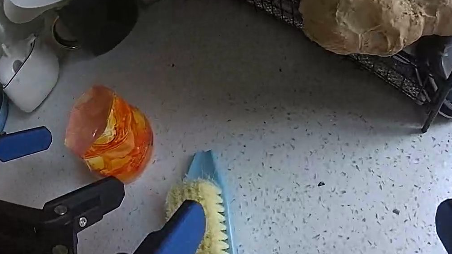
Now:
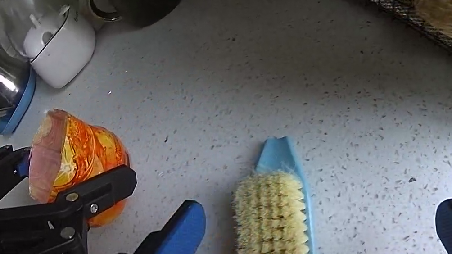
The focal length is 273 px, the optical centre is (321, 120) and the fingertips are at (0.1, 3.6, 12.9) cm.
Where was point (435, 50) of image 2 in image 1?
[345, 64]
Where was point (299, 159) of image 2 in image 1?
[221, 168]
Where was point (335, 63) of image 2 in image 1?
[257, 82]
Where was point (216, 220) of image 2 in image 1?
[157, 223]
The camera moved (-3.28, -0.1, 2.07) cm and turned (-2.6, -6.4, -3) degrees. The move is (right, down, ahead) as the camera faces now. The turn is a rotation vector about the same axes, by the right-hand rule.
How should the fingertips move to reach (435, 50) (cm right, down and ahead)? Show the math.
Same point in image 1: (345, 64)
Lens distortion: too large to triangulate
Depth by eye ~ 17.0 cm
Right of the camera ~ 7.7 cm
Down from the camera ~ -4.7 cm
From the fingertips = (right, down, depth) - fingertips = (7.7, -4.7, 17.0) - (0.1, 3.6, 12.9) = (7.6, -8.3, 4.1) cm
Between the fingers? no
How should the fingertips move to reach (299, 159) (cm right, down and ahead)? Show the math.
Same point in image 1: (221, 168)
Lens distortion: too large to triangulate
Depth by eye ~ 14.7 cm
Right of the camera = (x - centre x) * depth / focal length = (299 - 321) * 14.7 / 273 = -1.2 cm
Down from the camera = (y - centre y) * depth / focal length = (159 - 120) * 14.7 / 273 = 2.1 cm
From the fingertips = (right, down, depth) - fingertips = (-1.2, 2.1, 14.7) - (0.1, 3.6, 12.9) = (-1.3, -1.5, 1.8) cm
Between the fingers? no
